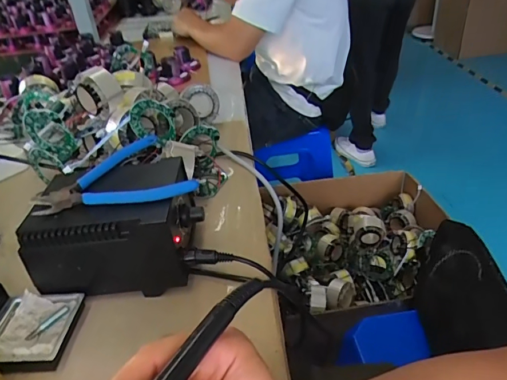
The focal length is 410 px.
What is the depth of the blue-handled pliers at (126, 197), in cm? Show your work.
Edges: (32, 214), (198, 181)
Real size across the line of sight ≈ 16.4 cm
Size in pixels = sqrt((198 - 32)^2 + (214 - 181)^2) = 169 px
Distance from the camera = focal length * real size / size in pixels = 410 * 16.4 / 169 = 39.8 cm
